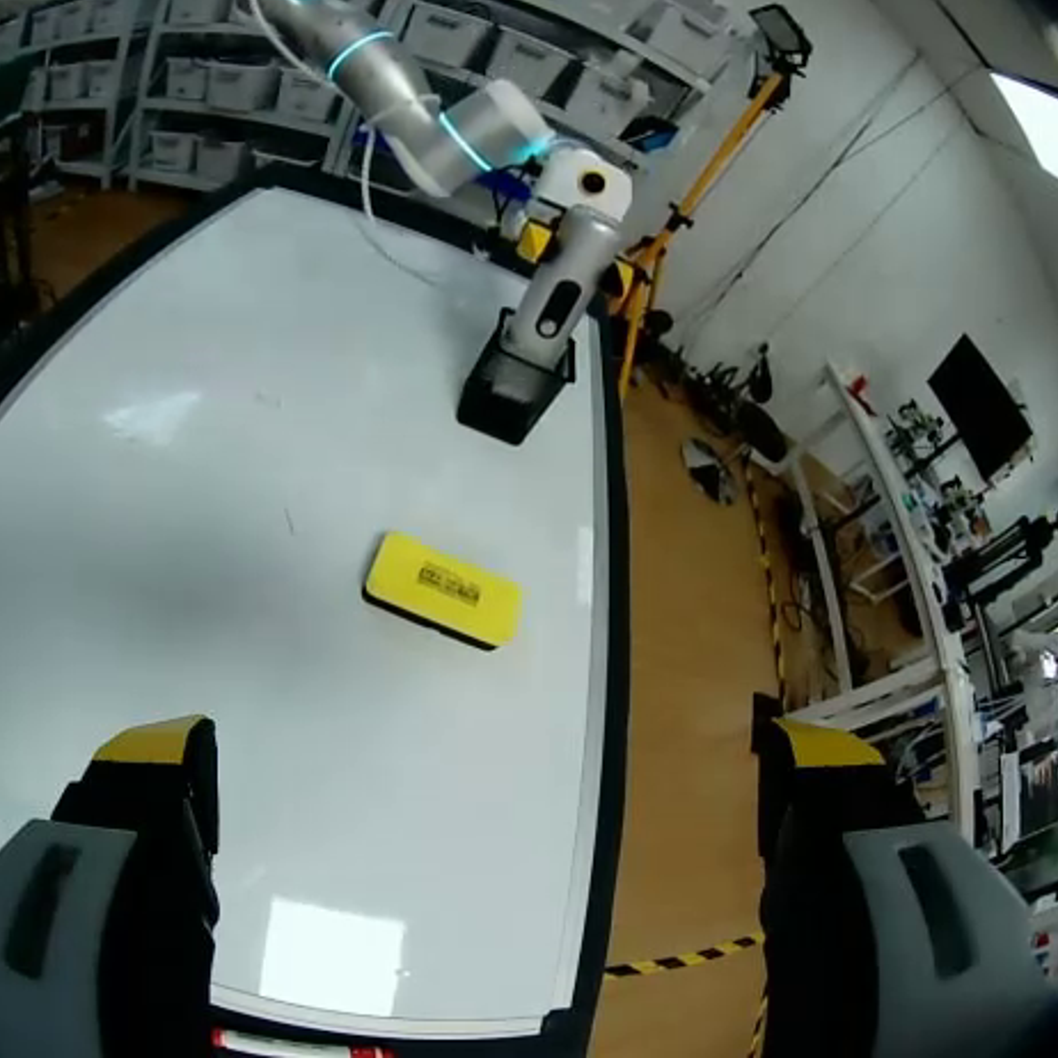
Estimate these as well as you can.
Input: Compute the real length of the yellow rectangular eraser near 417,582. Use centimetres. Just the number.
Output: 11.0
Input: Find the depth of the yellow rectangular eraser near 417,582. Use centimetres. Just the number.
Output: 32.8
